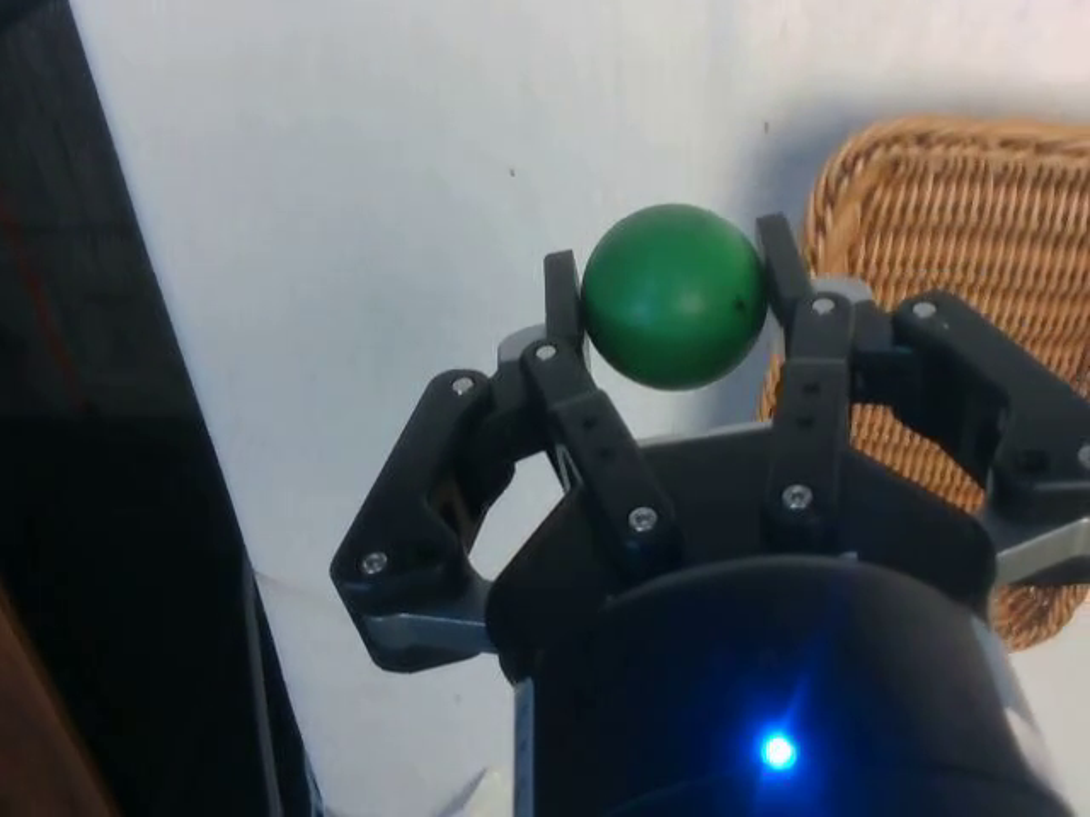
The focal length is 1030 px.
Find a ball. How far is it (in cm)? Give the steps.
Location: (671, 297)
Endpoints: (674, 205), (674, 390)
Span in pixels = 390 − 205 = 185 px
Actual span ≈ 3.7 cm
Depth = focal length × actual span ÷ span in pixels = 1030 × 3.7 ÷ 185 = 20.6 cm
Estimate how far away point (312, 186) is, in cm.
48.1
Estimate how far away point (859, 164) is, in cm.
39.7
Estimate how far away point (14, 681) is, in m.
0.793
